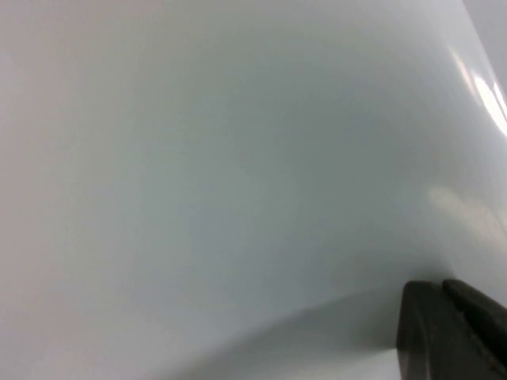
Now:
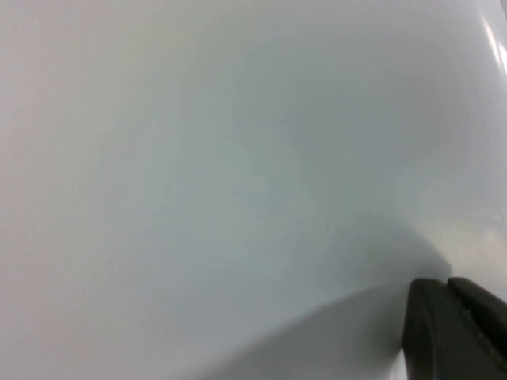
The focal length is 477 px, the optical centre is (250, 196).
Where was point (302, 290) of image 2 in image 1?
[283, 291]
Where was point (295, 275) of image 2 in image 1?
[277, 277]
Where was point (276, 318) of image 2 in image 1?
[259, 318]
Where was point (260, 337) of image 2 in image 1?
[244, 336]
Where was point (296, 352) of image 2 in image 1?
[279, 350]
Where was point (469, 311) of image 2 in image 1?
on the gripper
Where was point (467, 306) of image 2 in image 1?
on the gripper
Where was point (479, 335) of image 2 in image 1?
on the gripper
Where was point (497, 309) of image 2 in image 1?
on the gripper
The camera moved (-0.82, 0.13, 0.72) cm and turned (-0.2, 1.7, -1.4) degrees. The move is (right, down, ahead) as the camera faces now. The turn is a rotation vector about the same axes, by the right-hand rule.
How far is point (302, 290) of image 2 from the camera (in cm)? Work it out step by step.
In image 1: (283, 291)
Lens distortion: small
Without the rotation = (283, 291) rotated by (0.2, -1.7, 1.4) degrees = (266, 290)
Shift in x = 266 − 302 = -36 px
Pixels from centre = 266 − 250 = 16 px
Depth = (focal length × move right − pixels from centre × move ahead) ÷ shift = (477 × (-0.82) − 16 × 0.72) ÷ (-36) = (-391.14 − 11.52) ÷ (-36) = -402.66 ÷ (-36) = 11.2 cm
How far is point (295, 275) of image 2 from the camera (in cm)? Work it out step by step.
In image 1: (277, 277)
Lens distortion: small
Without the rotation = (277, 277) rotated by (0.2, -1.7, 1.4) degrees = (261, 276)
Shift in x = 261 − 295 = -34 px
Pixels from centre = 261 − 250 = 11 px
Depth = (focal length × move right − pixels from centre × move ahead) ÷ shift = (477 × (-0.82) − 11 × 0.72) ÷ (-34) = (-391.14 − 7.92) ÷ (-34) = -399.06 ÷ (-34) = 11.7 cm
